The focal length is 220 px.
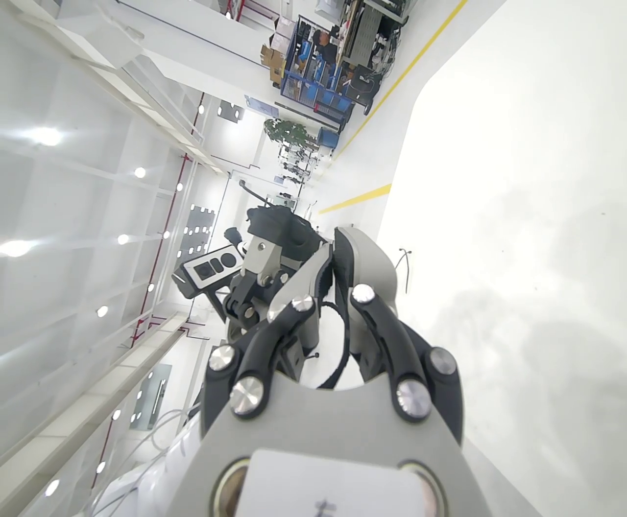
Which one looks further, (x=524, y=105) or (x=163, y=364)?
(x=163, y=364)

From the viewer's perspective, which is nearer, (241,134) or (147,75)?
(147,75)

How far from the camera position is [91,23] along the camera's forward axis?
10.428 feet

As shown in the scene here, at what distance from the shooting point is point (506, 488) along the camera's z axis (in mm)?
179

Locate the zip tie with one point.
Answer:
[347, 336]

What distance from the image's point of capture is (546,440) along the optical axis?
0.165 m

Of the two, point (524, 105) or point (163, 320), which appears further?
point (163, 320)

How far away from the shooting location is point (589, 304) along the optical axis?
0.165 meters

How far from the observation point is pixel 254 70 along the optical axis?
4462mm

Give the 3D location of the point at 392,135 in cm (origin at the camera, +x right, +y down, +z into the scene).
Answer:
(68.0, -120.3, 246.6)

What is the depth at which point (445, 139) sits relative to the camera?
0.391m

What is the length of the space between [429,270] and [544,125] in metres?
0.210

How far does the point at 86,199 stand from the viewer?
14.989ft

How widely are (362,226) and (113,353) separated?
24.325 ft

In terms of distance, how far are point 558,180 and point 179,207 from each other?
27.728 ft

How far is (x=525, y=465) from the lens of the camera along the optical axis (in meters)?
0.172

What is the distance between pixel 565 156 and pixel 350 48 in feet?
14.435

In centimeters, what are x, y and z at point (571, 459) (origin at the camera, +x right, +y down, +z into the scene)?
(16.7, 15.3, 15.0)
